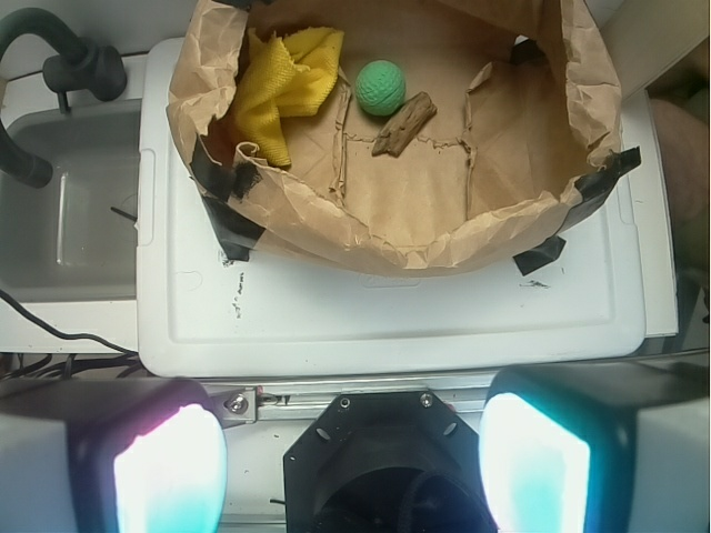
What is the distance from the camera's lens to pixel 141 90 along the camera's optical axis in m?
0.322

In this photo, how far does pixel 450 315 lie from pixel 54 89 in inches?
15.45

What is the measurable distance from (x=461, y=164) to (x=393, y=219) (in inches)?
2.87

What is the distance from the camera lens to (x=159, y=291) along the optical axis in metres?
0.298

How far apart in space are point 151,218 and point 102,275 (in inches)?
2.89

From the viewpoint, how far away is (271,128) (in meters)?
0.276

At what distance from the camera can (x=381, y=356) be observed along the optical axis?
0.286 m

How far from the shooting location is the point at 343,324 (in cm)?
29.0

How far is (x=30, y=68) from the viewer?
328 mm

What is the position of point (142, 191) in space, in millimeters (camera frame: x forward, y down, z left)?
(306, -69, 166)

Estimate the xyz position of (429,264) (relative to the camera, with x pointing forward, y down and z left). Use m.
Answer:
(0.161, -0.003, -0.040)

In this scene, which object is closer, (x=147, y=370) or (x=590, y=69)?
(x=590, y=69)

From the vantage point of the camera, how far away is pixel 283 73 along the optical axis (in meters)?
0.251

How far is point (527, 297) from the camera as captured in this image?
287 mm

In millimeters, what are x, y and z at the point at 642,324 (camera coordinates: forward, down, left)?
(281, 43, -249)

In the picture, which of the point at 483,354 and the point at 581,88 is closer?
the point at 581,88

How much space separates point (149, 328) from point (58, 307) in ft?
0.317

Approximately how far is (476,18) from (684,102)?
0.733 feet

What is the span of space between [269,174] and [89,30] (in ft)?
0.924

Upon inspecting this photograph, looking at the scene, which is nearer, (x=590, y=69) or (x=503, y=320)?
(x=590, y=69)

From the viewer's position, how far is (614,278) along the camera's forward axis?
286 millimetres
